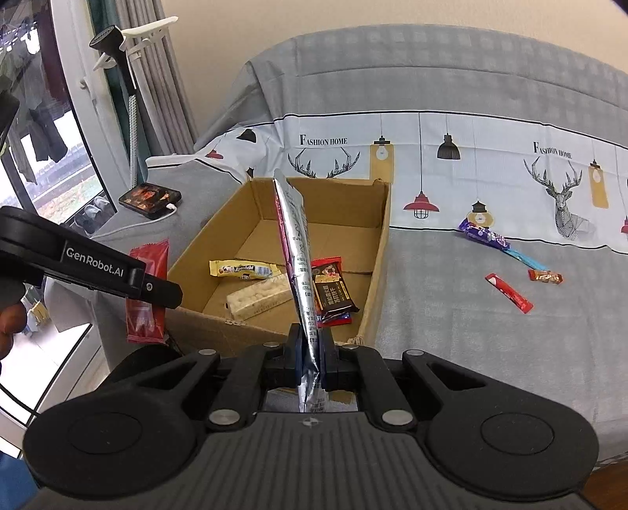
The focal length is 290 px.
[request] Okay, how far behind the red stick seen at x=508, y=292 does the purple bar seen at x=485, y=235 sit, in cm?
[reply] 8.7 centimeters
[request] The spot at pixel x=243, y=32 or the spot at pixel x=219, y=265, farther from camera?
[reply] the spot at pixel x=243, y=32
[request] How far away does the spot at pixel x=247, y=144 sit from the point where this was shot, in cm?
[reply] 71.7 centimeters
[request] Can you measure the purple bar seen at x=485, y=235 to the small orange candy seen at x=546, y=277, in cm?
[reply] 15.1 centimeters
